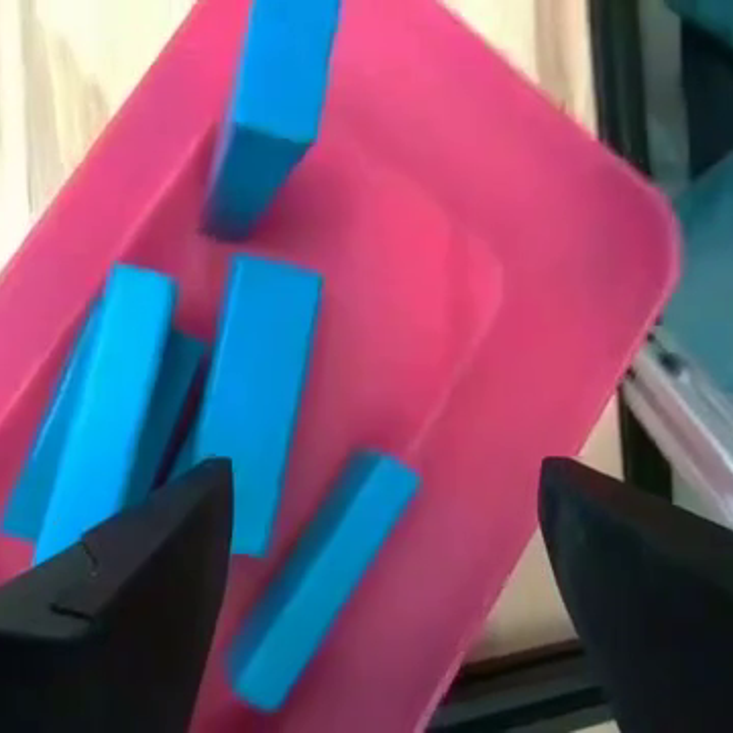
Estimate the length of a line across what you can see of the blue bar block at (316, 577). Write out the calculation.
True size ≈ 1.9 cm
Opposite edges: (290, 560), (348, 598)
Size in the image = √((348 − 290)² + (598 − 560)²) = 69 px
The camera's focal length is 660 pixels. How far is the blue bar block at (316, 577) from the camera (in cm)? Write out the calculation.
Depth = focal length × true size ÷ size in the image = 660 × 1.9 ÷ 69 = 18.2 cm
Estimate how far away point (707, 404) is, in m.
0.21
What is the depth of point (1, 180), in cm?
18.0
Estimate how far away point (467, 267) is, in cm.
21.9
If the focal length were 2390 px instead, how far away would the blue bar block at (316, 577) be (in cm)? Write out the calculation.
Depth = focal length × true size ÷ size in the image = 2390 × 1.9 ÷ 69 = 65.8 cm
